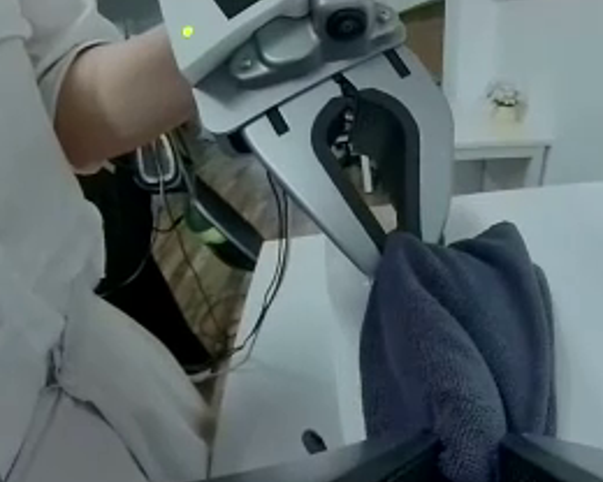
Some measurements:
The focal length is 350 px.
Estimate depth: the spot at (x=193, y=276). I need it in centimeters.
221.9 centimeters.
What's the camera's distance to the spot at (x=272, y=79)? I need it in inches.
6.4 inches.
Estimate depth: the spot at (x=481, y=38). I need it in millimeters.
1548 millimeters.
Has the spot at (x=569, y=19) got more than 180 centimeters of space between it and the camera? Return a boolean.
False
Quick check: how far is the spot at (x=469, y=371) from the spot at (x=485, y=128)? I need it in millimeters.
1418 millimeters.
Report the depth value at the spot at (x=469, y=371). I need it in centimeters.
9.9 centimeters.
